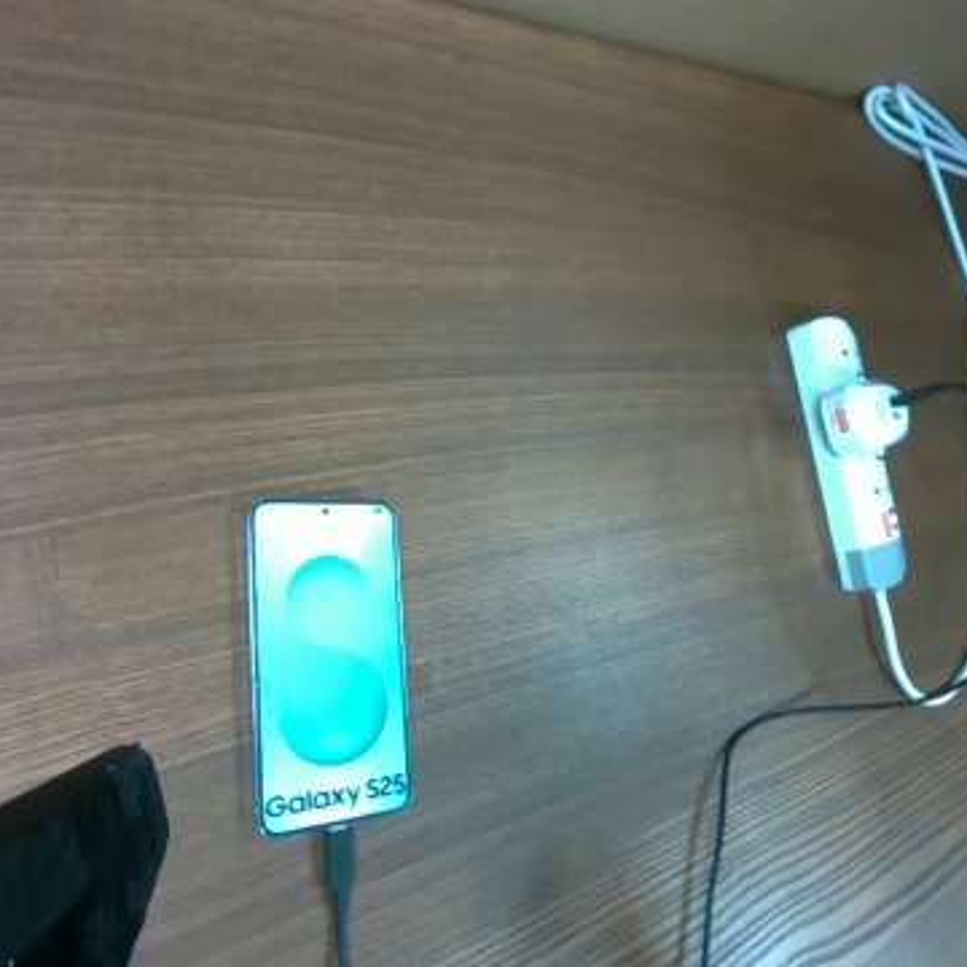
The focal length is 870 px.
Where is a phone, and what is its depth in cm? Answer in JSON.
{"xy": [331, 710], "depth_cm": 39.0}
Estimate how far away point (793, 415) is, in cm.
63.9
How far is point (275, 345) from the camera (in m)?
0.413
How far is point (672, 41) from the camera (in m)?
0.622
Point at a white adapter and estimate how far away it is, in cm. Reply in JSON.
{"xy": [855, 420], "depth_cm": 60.5}
